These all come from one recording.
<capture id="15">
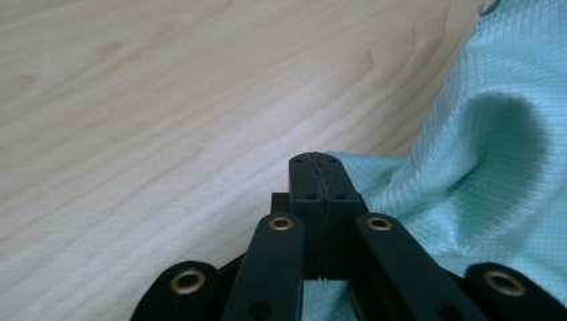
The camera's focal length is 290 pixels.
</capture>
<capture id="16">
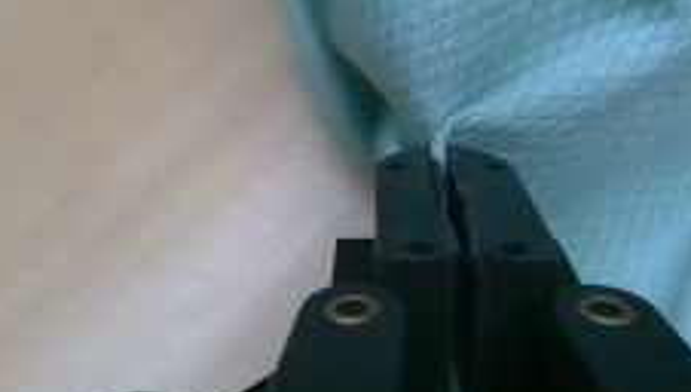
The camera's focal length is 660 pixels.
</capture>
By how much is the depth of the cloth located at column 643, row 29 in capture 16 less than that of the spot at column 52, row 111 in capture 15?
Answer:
4.2 centimeters.
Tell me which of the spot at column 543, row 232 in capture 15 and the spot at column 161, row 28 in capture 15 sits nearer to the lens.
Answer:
The spot at column 543, row 232 in capture 15.
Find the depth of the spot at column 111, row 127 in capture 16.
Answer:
17.3 centimeters.
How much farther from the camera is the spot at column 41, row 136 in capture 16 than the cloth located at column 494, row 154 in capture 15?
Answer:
5.2 centimeters.
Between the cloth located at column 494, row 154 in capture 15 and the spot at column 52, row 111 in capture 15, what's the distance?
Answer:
21.4 centimeters.
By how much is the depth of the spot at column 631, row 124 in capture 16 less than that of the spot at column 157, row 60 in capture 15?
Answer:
5.3 centimeters.
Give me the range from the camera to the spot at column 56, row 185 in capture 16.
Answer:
17.0 centimeters.
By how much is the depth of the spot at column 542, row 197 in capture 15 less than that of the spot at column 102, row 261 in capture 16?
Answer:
4.9 centimeters.
